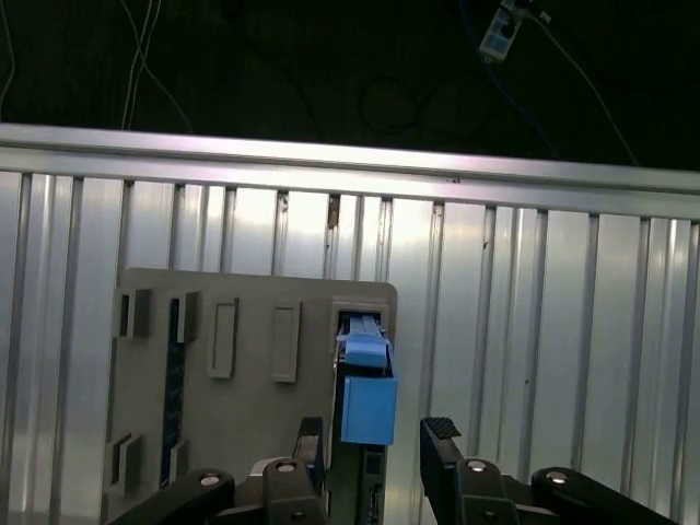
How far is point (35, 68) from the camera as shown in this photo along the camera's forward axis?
1197 millimetres

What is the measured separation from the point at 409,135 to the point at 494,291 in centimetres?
91.6

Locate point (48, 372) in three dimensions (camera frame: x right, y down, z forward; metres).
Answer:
(-0.232, 0.082, 0.333)

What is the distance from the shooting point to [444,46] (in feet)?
3.81

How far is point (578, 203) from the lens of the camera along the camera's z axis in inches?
12.99

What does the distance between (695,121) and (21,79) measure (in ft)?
6.07

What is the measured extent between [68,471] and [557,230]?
42.2 cm

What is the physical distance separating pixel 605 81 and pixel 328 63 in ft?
2.45

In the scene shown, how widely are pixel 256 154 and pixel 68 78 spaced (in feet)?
3.93

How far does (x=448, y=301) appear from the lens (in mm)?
332

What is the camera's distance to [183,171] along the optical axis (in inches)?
13.12

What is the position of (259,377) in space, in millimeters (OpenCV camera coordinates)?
(-65, 82, 323)

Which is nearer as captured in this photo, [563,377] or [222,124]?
[563,377]

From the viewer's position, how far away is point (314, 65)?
117.2cm

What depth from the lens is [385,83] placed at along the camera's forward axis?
3.826 ft

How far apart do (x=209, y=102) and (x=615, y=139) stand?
3.619ft

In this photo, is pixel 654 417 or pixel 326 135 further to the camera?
pixel 326 135

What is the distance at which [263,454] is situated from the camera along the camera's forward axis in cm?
32.4

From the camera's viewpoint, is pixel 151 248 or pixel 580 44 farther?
pixel 580 44

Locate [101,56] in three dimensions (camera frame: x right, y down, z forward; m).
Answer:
(-0.683, -0.586, 1.190)

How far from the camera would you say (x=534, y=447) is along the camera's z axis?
331 mm
